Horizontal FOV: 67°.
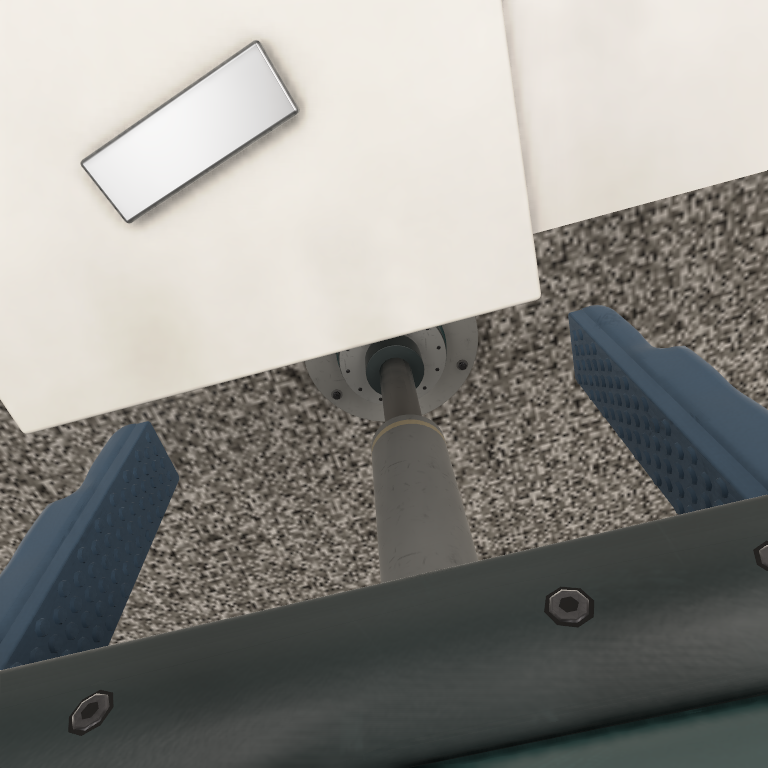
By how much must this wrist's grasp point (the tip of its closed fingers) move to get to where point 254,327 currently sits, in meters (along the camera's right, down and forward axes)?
(-0.058, -0.032, 0.131)

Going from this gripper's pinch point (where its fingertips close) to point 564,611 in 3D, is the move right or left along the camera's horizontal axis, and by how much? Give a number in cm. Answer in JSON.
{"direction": "right", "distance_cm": 2.3}

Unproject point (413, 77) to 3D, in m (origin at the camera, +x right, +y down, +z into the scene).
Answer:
(0.012, -0.126, 0.237)

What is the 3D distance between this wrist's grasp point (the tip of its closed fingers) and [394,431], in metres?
0.692

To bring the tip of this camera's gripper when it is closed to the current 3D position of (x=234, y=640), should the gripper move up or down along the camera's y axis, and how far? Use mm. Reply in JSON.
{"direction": "down", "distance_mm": 24}

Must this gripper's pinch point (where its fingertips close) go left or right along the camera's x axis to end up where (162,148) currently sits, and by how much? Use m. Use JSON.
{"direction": "left", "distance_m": 0.085}

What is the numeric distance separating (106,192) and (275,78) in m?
0.086

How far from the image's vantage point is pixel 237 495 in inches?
57.24

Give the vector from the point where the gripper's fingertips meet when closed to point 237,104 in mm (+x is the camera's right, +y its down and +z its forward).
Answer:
(-53, -116, 78)

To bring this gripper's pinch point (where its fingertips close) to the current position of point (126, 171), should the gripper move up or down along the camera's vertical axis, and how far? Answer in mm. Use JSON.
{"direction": "up", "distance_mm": 93}

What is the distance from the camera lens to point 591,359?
134mm

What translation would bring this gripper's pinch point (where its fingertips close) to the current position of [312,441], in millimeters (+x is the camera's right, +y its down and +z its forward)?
(-168, 135, 1240)

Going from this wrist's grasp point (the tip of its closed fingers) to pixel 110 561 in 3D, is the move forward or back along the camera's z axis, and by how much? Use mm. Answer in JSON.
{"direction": "back", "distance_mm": 34}

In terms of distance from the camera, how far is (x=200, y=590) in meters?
1.598

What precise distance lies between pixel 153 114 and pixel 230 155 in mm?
32

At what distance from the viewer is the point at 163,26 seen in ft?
0.733

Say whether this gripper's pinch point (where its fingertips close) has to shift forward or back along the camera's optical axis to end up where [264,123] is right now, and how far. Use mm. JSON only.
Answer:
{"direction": "forward", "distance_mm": 82}

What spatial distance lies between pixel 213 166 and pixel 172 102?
27mm

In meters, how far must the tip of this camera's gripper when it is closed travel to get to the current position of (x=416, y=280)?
0.137

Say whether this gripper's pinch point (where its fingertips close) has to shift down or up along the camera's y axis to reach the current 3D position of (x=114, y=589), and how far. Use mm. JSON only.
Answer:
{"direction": "down", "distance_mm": 38}
